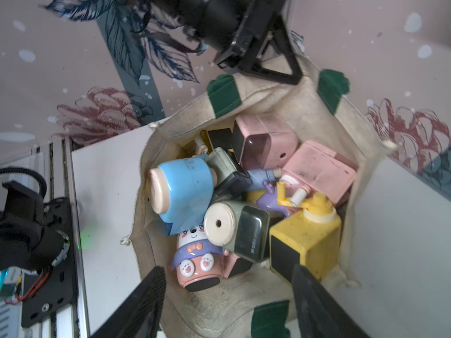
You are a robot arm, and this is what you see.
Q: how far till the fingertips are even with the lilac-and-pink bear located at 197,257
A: ~101 millimeters
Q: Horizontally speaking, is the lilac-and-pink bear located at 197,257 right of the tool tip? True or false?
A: false
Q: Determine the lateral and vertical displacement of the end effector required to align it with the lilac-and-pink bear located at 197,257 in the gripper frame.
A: left 41 millimeters, then down 111 millimeters
